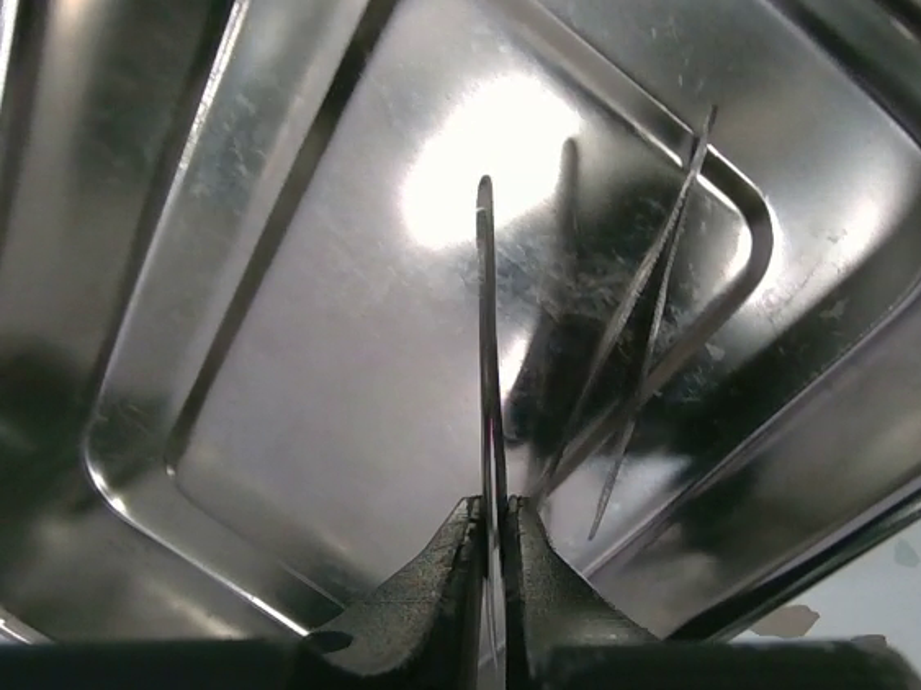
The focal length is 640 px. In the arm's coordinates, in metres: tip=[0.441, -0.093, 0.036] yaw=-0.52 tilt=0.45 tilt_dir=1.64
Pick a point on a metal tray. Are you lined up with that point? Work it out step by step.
Metal tray: pixel (241, 388)
Spot straight below the gripper: (519, 461)
Offset right in the picture ≈ -0.079 m
Offset up in the picture ≈ 0.011 m
Picture right, in the arm's axes = (cos(yaw), sin(yaw)) = (cos(-0.52), sin(-0.52)) = (0.868, -0.497)
Picture up, in the arm's axes = (-sin(yaw), cos(yaw)) = (0.497, 0.868)
Move = offset right × picture right + offset up × picture up = -0.079 × (0.868, -0.497) + 0.011 × (0.497, 0.868) = (-0.063, 0.049) m
New position = tip + move = (0.441, -0.093) + (-0.063, 0.049) = (0.378, -0.044) m
Distance to move = √((-0.063)² + 0.049²) = 0.080 m
Lined up (within 0.02 m)? 0.080 ≥ 0.02, so no
